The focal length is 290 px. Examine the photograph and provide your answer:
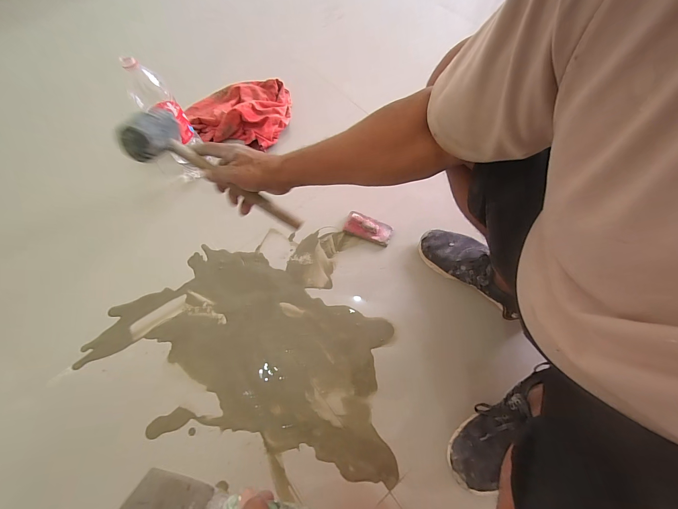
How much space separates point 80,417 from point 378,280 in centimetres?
68.7

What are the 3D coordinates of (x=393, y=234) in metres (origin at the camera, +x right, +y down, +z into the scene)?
(0.135, -0.049, 0.723)

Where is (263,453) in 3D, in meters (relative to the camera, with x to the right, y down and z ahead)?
(-0.144, 0.378, 0.558)

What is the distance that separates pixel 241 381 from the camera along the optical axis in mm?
610

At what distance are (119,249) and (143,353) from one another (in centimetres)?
27.7

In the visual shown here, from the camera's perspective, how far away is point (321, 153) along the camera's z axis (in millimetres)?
418

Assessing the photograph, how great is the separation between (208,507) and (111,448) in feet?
1.59

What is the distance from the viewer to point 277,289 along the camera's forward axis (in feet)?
2.27

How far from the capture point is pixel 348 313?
2.162 feet

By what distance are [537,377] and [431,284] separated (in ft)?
0.84

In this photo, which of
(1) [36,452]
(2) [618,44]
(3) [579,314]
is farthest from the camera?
(1) [36,452]

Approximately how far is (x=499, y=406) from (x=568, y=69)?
0.55 m

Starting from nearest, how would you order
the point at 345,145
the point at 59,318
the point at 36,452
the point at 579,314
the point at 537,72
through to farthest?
the point at 537,72, the point at 579,314, the point at 345,145, the point at 36,452, the point at 59,318

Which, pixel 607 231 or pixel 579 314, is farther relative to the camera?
pixel 579 314

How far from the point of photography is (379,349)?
624mm

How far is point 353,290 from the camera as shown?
68.1 centimetres

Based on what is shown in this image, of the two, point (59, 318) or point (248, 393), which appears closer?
point (248, 393)

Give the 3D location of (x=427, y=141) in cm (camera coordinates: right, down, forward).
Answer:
(11.3, -14.4, 37.3)

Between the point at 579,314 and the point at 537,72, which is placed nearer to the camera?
the point at 537,72

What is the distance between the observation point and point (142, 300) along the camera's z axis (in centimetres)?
69.1

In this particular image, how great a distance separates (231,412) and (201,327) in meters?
0.20

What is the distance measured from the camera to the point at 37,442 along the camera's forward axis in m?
0.58

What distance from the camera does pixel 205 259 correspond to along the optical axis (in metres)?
0.73
